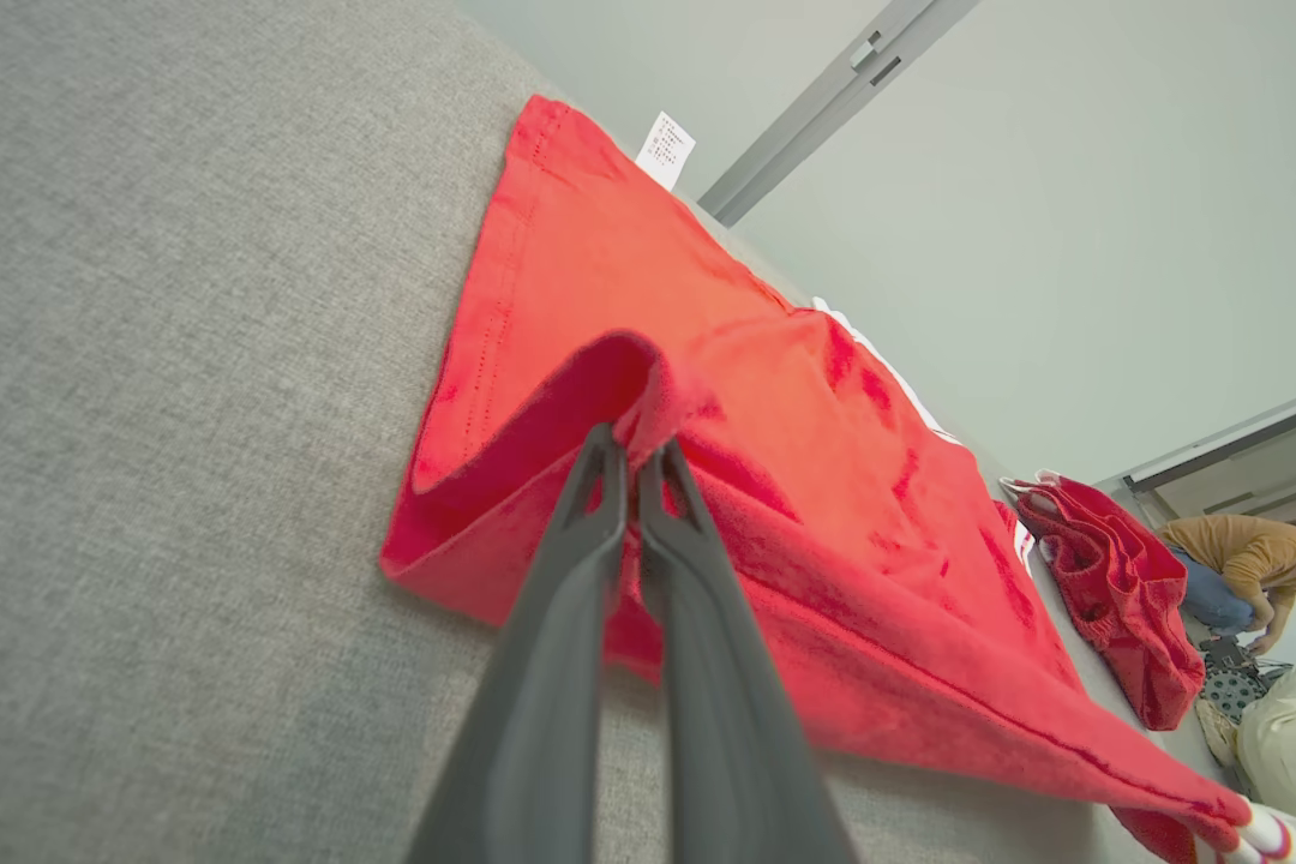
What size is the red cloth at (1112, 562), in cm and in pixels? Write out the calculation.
Physical size ~ 17.7 cm
Edge pixels: (1072, 480), (1186, 711)
Size in the image = sqrt((1186 - 1072)**2 + (711 - 480)**2) = 258 px
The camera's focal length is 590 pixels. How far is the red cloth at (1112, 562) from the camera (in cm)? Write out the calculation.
Depth = focal length * physical size / size in the image = 590 * 17.7 / 258 = 40.5 cm
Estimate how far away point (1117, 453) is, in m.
1.01
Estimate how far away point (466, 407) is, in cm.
16.2
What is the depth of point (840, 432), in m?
0.29
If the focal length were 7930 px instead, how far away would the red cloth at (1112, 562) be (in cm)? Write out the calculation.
Depth = focal length * physical size / size in the image = 7930 * 17.7 / 258 = 544.0 cm
